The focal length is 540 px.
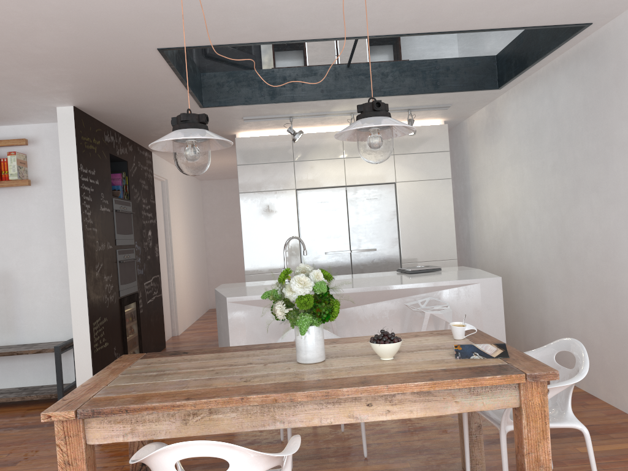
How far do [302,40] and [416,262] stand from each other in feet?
11.1

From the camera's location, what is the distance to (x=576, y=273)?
4.05 m

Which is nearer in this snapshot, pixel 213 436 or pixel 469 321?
pixel 213 436

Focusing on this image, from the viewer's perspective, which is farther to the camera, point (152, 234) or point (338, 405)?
point (152, 234)

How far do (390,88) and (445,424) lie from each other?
114 inches

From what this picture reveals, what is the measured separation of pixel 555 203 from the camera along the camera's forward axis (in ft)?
14.1

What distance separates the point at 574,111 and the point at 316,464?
2991 mm

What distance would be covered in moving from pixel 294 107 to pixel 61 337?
304 centimetres

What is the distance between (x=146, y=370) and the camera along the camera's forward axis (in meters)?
2.51

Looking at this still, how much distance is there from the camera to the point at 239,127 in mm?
5820

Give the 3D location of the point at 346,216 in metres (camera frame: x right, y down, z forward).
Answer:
(0.36, -0.21, 6.11)

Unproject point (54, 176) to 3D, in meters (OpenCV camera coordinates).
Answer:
(-2.39, -0.54, 5.03)

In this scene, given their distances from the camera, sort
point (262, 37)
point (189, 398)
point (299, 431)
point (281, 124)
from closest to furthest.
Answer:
point (189, 398), point (262, 37), point (299, 431), point (281, 124)

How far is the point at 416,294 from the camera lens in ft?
13.9

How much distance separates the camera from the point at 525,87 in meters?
4.68

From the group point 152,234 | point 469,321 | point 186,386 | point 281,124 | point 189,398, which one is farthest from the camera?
point 152,234

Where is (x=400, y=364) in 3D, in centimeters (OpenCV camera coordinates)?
(36, 54, 228)

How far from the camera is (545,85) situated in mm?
4317

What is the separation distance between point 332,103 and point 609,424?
3.37 m

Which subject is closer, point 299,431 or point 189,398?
point 189,398

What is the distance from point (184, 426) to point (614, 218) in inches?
117

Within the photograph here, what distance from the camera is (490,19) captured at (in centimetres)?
324

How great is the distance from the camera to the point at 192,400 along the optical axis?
6.49ft
